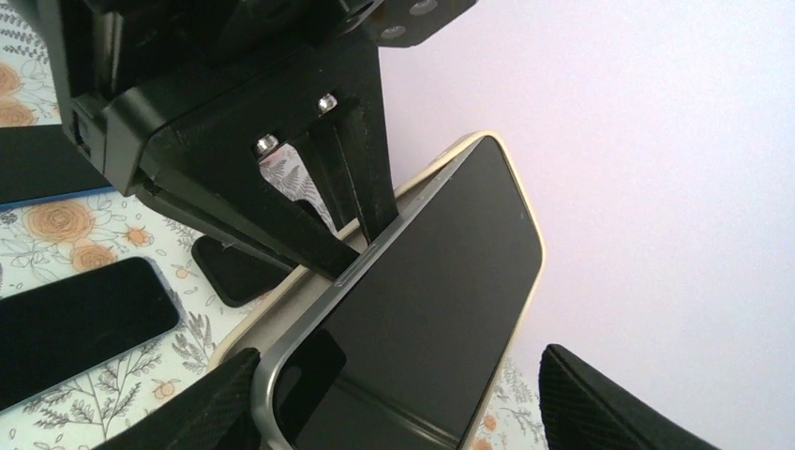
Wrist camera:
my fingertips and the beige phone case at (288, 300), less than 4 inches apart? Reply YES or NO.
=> YES
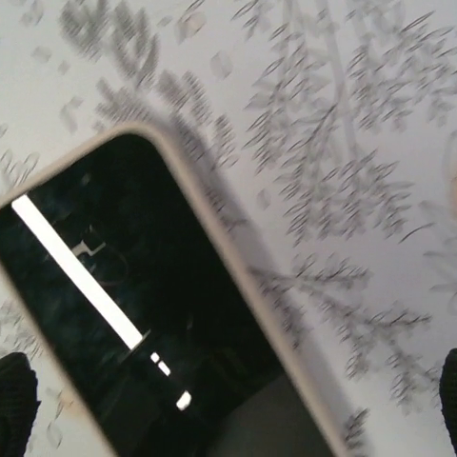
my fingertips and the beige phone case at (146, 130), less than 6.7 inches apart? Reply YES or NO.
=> YES
